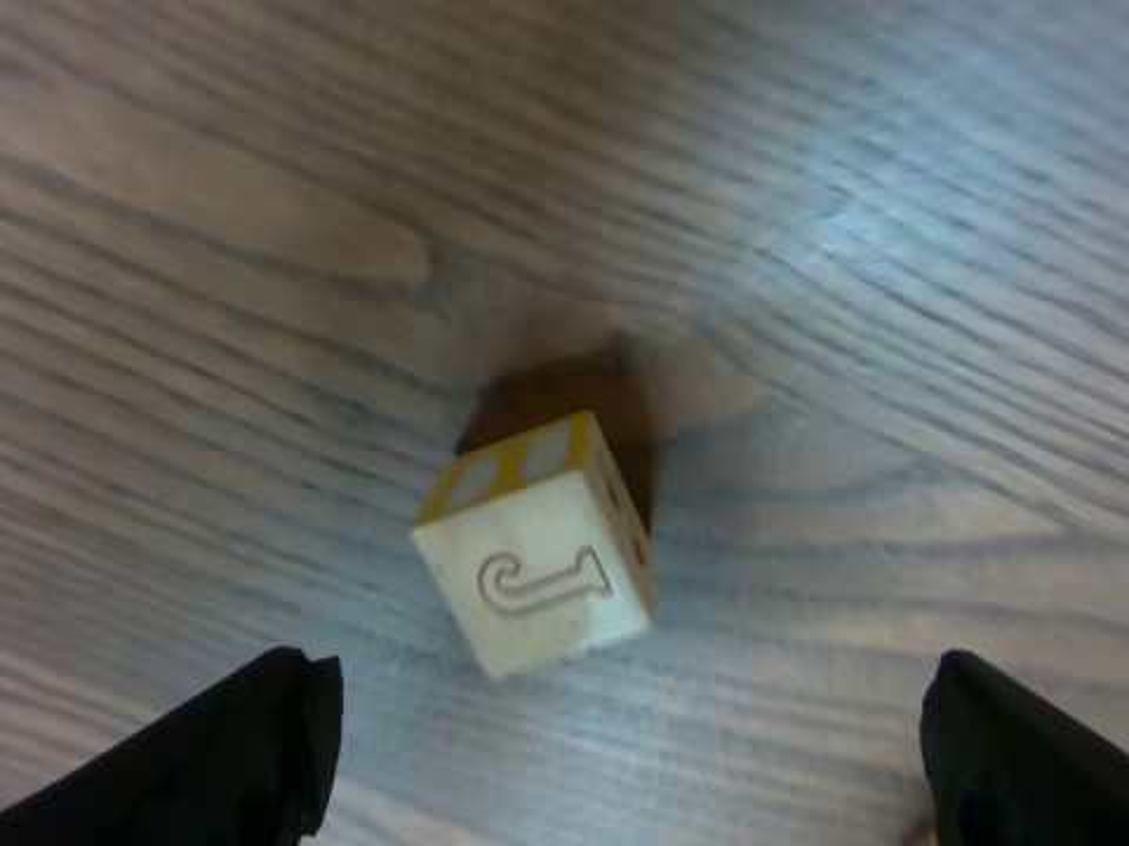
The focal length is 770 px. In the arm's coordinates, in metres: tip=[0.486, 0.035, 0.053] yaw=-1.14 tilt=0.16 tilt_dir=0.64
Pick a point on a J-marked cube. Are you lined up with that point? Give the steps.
J-marked cube: pixel (532, 539)
Going straight down, the gripper lands at: (605, 589)
Offset right in the image ≈ -0.011 m
Offset up in the image ≈ 0.008 m
Image right, in the arm's axes = (cos(yaw), sin(yaw)) = (cos(-1.14), sin(-1.14)) = (0.418, -0.909)
Image up, in the arm's axes = (-sin(yaw), cos(yaw)) = (0.909, 0.418)
Move = offset right × image right + offset up × image up = -0.011 × (0.418, -0.909) + 0.008 × (0.909, 0.418) = (0.003, 0.013) m
Target = tip + move = (0.486, 0.035) + (0.003, 0.013) = (0.489, 0.048) m
Distance to move = √(0.003² + 0.013²) = 0.013 m
Lined up (within 0.02 m)? 0.013 < 0.02, so yes
